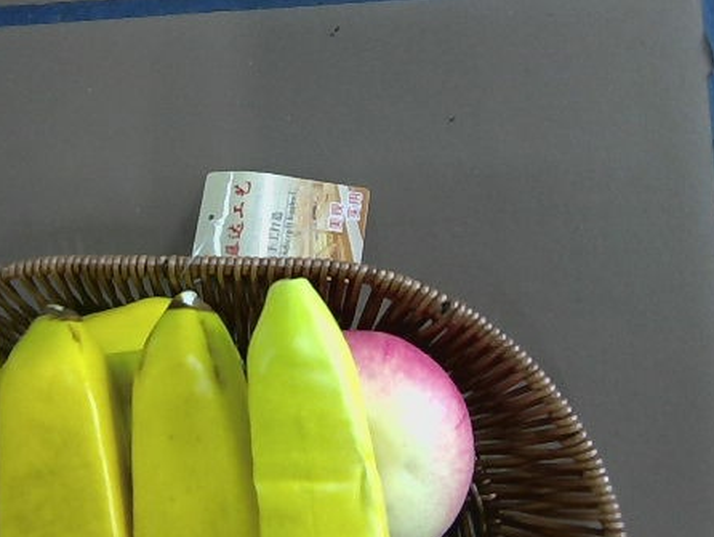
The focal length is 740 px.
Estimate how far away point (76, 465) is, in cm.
21.4
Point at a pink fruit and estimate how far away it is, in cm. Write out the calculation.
Location: (418, 414)
Edges: (399, 337), (442, 535)
Apparent size = √((442 - 399)² + (535 - 337)²) = 203 px
Actual size ≈ 6.5 cm
Depth = focal length · actual size / apparent size = 740 · 6.5 / 203 = 23.7 cm
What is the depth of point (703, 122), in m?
0.306
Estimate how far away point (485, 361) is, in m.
0.269
